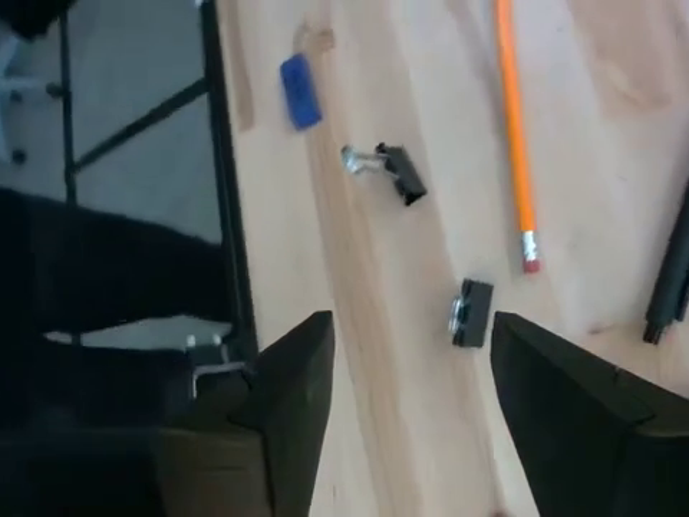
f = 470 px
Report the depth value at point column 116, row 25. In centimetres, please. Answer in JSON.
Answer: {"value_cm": 43.7}
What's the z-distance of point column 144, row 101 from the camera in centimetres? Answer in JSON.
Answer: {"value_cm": 40.1}
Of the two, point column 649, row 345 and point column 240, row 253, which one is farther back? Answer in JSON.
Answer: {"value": "point column 240, row 253"}
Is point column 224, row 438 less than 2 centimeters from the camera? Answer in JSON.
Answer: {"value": false}
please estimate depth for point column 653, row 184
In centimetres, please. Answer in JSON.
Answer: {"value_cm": 19.5}
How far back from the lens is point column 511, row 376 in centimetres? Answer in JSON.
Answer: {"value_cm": 9.2}
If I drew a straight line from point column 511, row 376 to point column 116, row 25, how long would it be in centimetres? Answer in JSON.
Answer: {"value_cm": 48.3}
